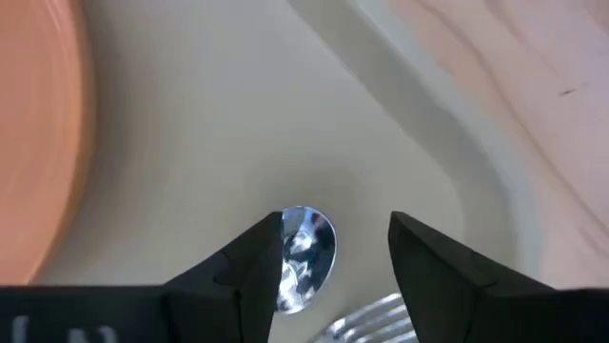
Relative to the end effector, the spoon at (303,256) falls on the left.
From the hand camera's perspective, the spoon at (303,256) is offset from the gripper centerline by 1in down.
Measured from the fingertips in the gripper frame, the fork at (373,319) lies 1in right, 2in down and 1in forward.
